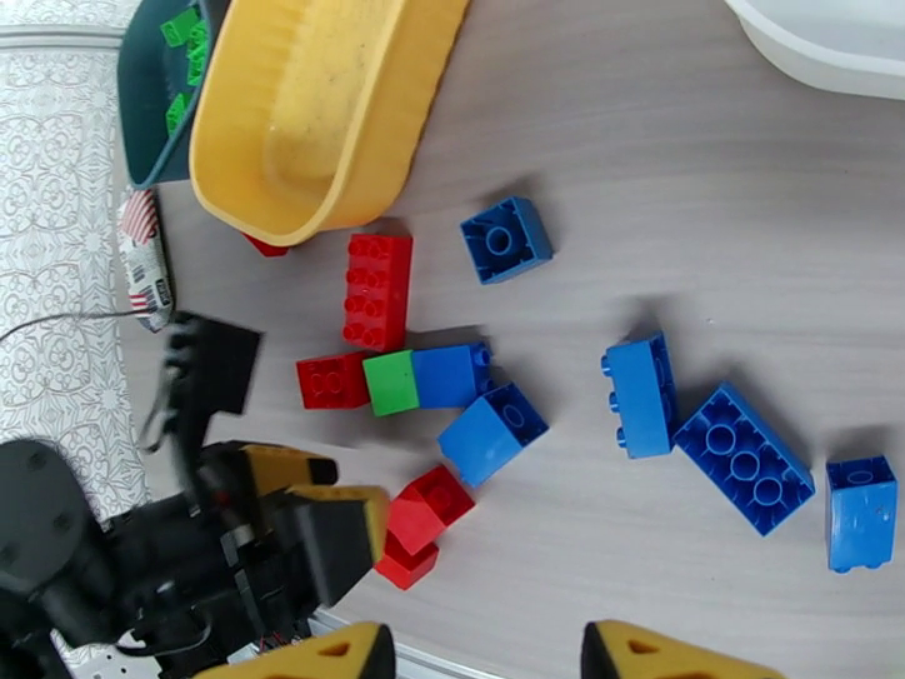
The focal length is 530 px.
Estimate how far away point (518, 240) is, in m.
0.23
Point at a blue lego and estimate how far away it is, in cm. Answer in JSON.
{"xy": [863, 497], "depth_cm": 16.7}
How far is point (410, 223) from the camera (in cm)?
28.2
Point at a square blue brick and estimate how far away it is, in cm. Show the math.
Position in the image: (501, 423)
Opposite edges: (452, 463), (528, 401)
Size in pixels = √((528 − 452)² + (463 − 401)²) = 98 px
Actual size ≈ 4.8 cm
Depth = focal length × actual size ÷ size in pixels = 530 × 4.8 ÷ 98 = 26.0 cm
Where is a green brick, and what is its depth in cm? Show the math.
Position in the image: (390, 378)
Opposite edges: (386, 354), (399, 411)
Size in pixels = √((399 − 386)² + (411 − 354)²) = 58 px
Actual size ≈ 3.2 cm
Depth = focal length × actual size ÷ size in pixels = 530 × 3.2 ÷ 58 = 29.2 cm
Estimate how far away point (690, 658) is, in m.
0.07
